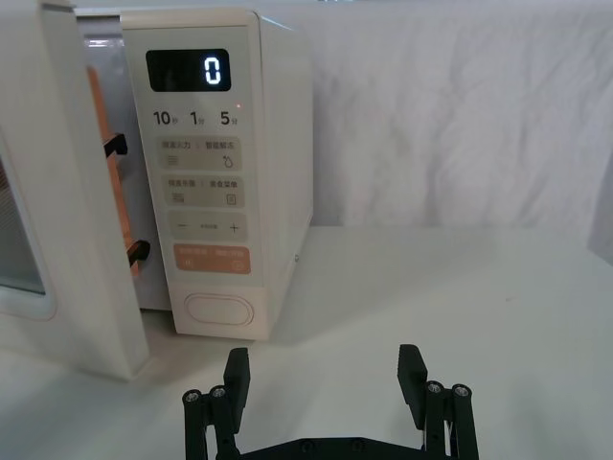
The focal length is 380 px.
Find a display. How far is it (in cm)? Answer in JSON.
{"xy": [177, 71], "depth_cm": 22.9}
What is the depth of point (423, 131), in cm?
56.8
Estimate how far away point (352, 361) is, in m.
0.306
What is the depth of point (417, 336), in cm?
33.3
